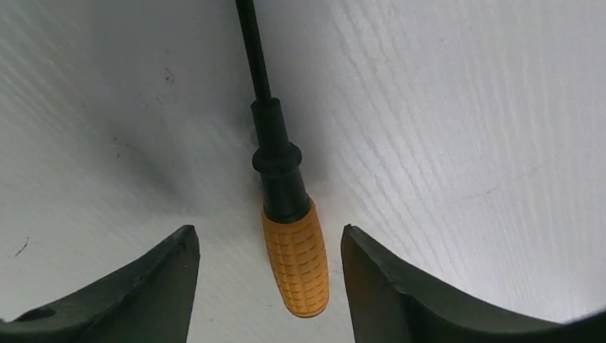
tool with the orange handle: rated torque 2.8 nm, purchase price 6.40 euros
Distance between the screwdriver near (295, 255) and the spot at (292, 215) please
17 millimeters
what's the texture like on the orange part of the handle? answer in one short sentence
it has a grid of small raised bumps.
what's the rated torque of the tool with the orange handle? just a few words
2.8 nm
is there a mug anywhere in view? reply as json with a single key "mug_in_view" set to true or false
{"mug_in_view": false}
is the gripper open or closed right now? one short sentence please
the gripper is open.
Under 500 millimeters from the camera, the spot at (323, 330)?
yes
